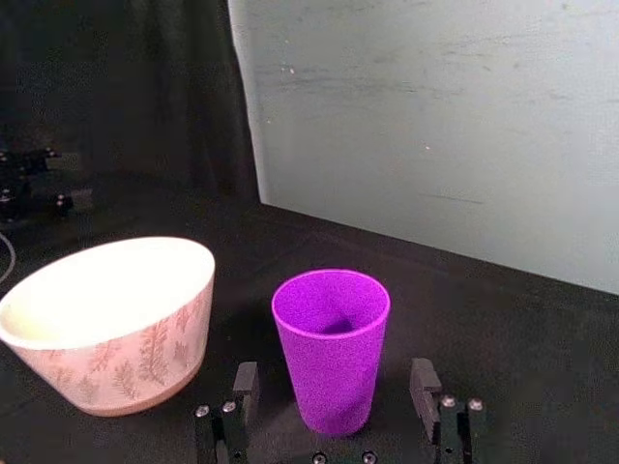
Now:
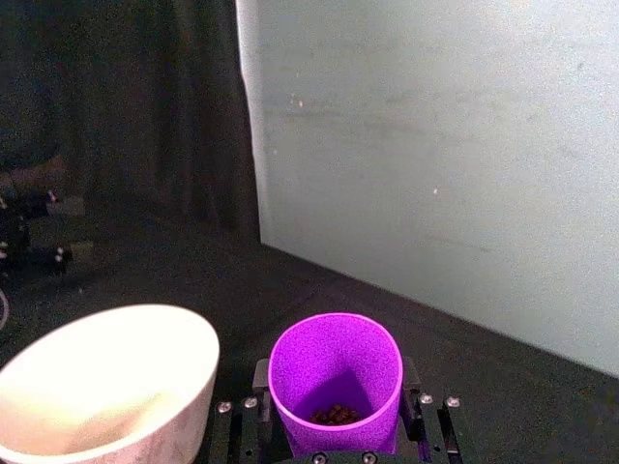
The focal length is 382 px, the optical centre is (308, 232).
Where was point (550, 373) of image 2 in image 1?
[537, 291]
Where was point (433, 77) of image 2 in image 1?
[420, 32]
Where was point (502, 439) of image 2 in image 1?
[490, 345]
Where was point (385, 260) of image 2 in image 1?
[382, 222]
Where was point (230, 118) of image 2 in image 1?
[223, 91]
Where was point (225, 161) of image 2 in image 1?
[220, 135]
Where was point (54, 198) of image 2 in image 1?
[52, 153]
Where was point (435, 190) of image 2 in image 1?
[426, 145]
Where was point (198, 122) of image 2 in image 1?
[191, 96]
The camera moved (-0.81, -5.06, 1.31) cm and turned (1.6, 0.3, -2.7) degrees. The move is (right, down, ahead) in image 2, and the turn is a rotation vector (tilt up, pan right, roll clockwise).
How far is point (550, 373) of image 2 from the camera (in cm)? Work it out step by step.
In image 1: (537, 291)
Lens distortion: small
With the camera's turn undone = (537, 291) rotated by (-1.6, -0.3, 2.7) degrees = (532, 312)
Disparity in y = 312 - 373 = -61 px
Pixels from centre = 312 - 232 = 80 px
Depth = (focal length * move down - pixels from centre * move ahead) / disparity = (382 * (-5.06) - 80 * 1.31) / (-61) = (-1932.92 - 104.8) / (-61) = -2037.72 / (-61) = 33.4 cm
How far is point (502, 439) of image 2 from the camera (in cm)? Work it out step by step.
In image 1: (490, 345)
Lens distortion: small
With the camera's turn undone = (490, 345) rotated by (-1.6, -0.3, 2.7) degrees = (483, 365)
Disparity in y = 365 - 439 = -74 px
Pixels from centre = 365 - 232 = 133 px
Depth = (focal length * move down - pixels from centre * move ahead) / disparity = (382 * (-5.06) - 133 * 1.31) / (-74) = (-1932.92 - 174.23) / (-74) = -2107.15 / (-74) = 28.5 cm
